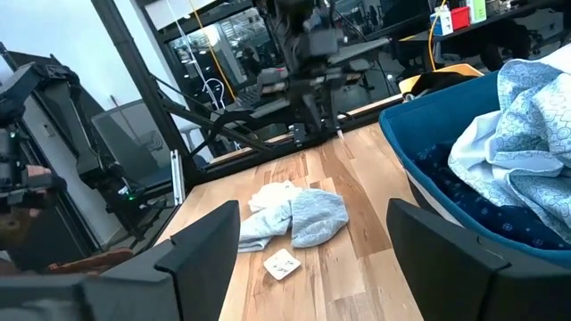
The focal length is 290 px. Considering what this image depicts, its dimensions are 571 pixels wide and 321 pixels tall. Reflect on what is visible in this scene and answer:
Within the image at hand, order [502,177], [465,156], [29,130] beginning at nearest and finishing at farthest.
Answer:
1. [502,177]
2. [465,156]
3. [29,130]

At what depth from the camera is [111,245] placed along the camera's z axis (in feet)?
8.400

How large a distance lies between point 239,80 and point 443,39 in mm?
2236

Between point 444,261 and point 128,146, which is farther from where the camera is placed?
point 128,146

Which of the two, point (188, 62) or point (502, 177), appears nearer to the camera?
point (502, 177)

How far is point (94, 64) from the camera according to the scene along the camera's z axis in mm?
2686

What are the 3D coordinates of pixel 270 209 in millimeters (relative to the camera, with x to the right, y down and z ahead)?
(-33, 74, 434)

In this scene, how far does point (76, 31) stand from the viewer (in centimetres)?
257.5

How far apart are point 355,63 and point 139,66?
1.683 feet

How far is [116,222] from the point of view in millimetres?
2690

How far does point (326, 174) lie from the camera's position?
0.570m

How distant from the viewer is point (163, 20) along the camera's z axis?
3.142 meters

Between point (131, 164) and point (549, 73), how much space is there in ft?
9.683

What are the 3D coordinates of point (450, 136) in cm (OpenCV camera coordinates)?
(20.0, -3.1, 36.5)

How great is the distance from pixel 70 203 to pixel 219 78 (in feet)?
6.500

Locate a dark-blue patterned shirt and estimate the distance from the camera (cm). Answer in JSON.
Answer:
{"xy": [473, 192], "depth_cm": 22.6}

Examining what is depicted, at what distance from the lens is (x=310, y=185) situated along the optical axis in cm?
55.0

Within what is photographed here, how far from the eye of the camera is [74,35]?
258.1 cm
